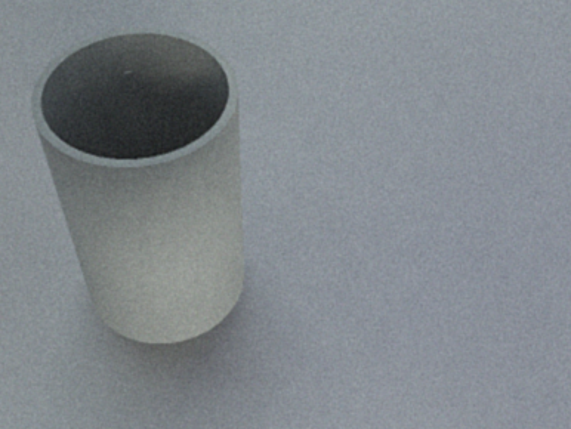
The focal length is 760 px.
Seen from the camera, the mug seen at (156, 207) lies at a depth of 24.4 cm.
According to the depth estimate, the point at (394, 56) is 42.5 cm from the camera.
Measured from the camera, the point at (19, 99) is 39.6 cm away.
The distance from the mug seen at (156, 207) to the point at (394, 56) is 22.5 cm.
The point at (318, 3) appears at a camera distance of 45.3 cm.
